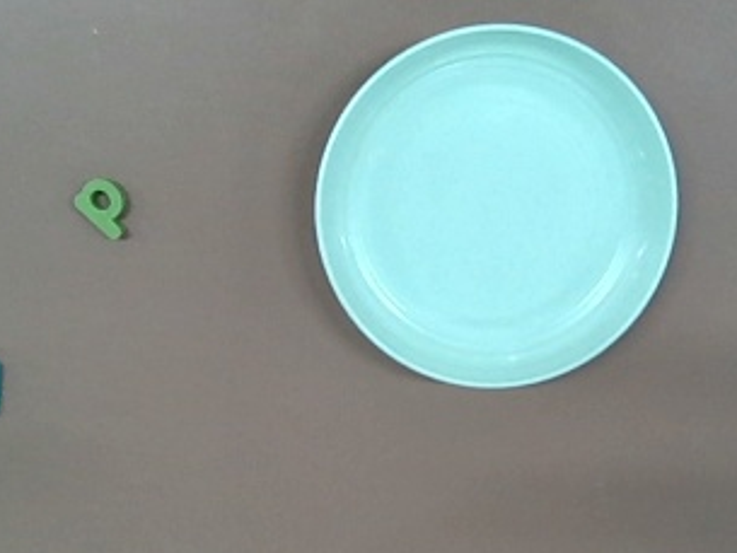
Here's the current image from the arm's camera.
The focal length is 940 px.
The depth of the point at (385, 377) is 558 millimetres.
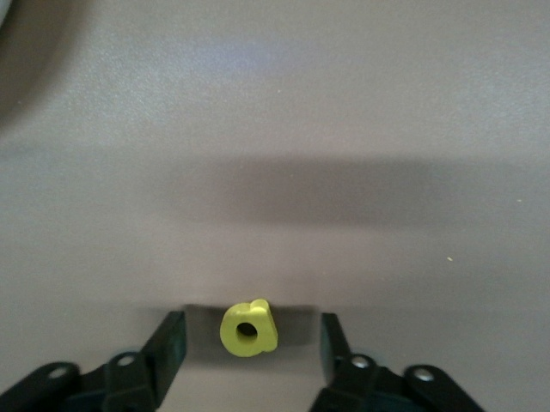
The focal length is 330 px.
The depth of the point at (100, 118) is 143 millimetres.
